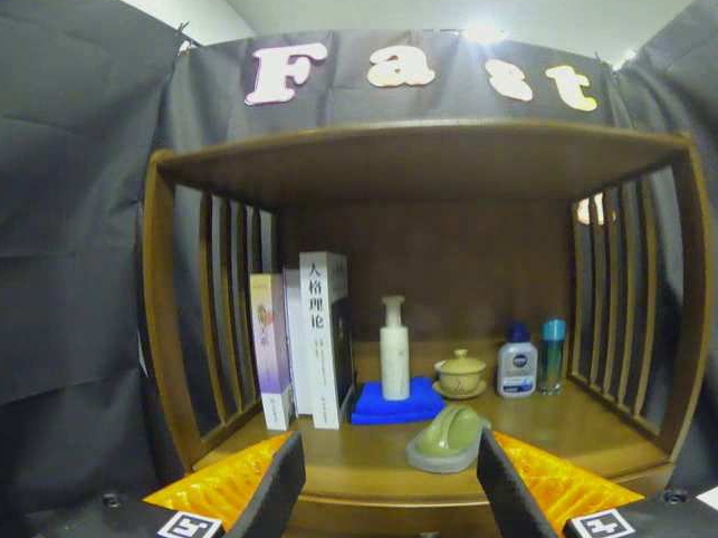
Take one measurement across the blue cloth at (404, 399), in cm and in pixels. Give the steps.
Physical size ≈ 12.3 cm
Edge pixels: (356, 404), (441, 397)
Size in the image = √((441 - 356)² + (404 - 397)²) = 85 px
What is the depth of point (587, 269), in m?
0.569
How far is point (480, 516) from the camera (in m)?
0.280
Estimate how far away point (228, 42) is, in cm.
108.9
